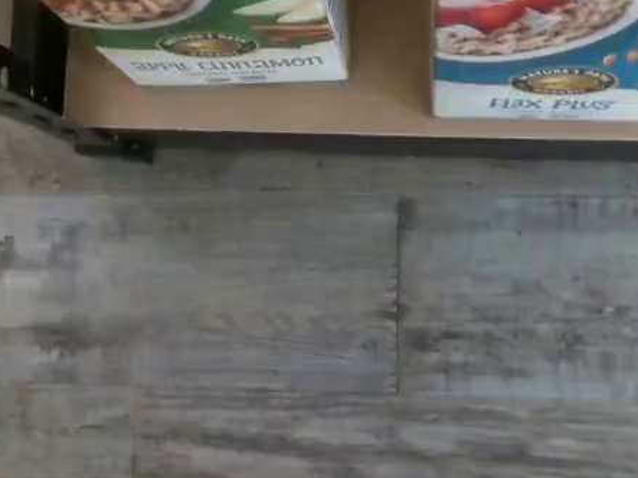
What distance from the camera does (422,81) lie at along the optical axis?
504 mm

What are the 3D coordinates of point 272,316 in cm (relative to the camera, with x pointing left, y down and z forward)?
(3.1, 5.2, 58.8)

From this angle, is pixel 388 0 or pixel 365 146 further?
pixel 365 146

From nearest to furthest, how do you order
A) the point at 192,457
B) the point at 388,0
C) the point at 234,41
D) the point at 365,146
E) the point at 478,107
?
the point at 234,41 → the point at 478,107 → the point at 388,0 → the point at 365,146 → the point at 192,457

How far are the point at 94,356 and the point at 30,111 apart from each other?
0.671 feet

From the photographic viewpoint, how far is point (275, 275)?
0.589 m

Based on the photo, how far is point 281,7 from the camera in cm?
38.7

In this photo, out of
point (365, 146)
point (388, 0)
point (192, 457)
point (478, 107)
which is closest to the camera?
point (478, 107)

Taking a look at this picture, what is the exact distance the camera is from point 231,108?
20.41 inches

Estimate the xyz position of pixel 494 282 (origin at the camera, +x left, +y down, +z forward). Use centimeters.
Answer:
(-11.6, 2.9, 56.7)

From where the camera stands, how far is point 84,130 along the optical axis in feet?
1.677

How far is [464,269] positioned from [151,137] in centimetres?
22.1

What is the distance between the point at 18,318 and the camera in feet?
2.014

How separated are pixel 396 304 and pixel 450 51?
231 millimetres

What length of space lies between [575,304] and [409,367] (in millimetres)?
116

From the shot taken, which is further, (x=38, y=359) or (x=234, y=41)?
(x=38, y=359)

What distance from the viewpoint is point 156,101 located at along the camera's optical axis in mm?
525

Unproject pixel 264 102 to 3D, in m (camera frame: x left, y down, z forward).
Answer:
(0.032, -0.080, 0.516)

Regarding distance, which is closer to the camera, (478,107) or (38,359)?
(478,107)

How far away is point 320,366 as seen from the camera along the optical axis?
58.1 centimetres

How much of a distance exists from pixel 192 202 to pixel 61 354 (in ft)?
0.457

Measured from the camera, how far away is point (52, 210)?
0.615 metres

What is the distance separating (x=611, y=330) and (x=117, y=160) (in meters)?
0.352
